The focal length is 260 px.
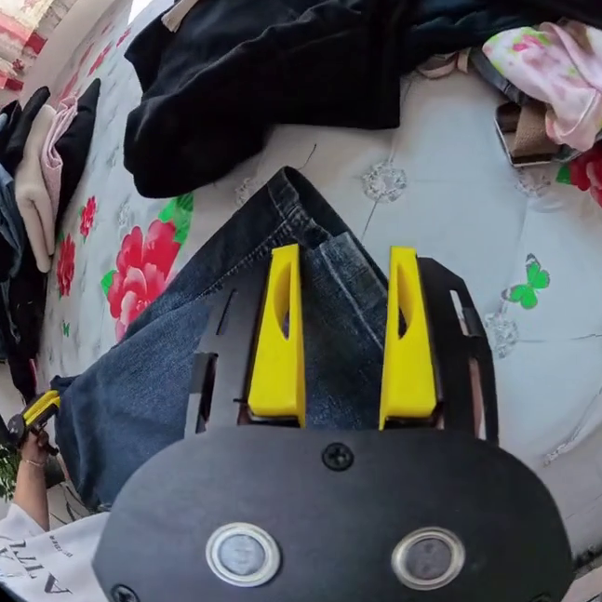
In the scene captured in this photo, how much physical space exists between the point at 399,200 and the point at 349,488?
19.2 centimetres

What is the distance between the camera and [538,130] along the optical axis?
0.104 meters

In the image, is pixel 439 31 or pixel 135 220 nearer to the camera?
pixel 439 31

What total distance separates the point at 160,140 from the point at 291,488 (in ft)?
0.790

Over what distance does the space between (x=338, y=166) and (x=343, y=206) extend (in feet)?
0.124

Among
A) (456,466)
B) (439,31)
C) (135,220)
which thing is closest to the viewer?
(456,466)

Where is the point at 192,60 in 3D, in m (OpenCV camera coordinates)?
(-0.143, -0.275, 0.211)

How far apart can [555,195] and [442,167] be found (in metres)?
0.100

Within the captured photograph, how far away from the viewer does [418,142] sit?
0.565 feet

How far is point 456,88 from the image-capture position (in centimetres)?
15.1

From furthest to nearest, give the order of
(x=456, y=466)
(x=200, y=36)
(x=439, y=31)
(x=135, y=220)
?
(x=135, y=220) → (x=200, y=36) → (x=439, y=31) → (x=456, y=466)

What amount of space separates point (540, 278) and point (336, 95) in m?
0.220

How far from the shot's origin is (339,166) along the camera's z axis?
201 millimetres

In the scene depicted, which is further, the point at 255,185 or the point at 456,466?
the point at 255,185

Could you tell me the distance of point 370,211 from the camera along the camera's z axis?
19.3 centimetres

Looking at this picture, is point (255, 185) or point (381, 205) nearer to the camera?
point (381, 205)

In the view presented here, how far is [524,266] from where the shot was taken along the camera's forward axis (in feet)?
0.483

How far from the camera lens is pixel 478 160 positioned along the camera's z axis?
0.504 ft

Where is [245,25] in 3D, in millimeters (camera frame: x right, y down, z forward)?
(-71, -280, 170)

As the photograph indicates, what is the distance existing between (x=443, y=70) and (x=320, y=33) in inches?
4.58

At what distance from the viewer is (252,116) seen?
0.187 meters

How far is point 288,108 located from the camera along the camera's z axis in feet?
0.604

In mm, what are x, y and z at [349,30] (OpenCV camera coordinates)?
(31, -200, 124)
